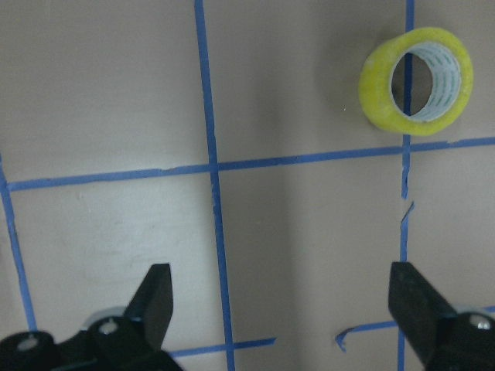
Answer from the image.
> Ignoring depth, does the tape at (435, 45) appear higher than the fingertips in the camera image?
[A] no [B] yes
B
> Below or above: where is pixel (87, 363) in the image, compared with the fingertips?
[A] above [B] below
B
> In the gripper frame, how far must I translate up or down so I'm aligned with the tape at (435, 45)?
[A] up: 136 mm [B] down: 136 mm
A
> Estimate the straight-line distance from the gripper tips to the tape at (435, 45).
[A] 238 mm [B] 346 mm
B
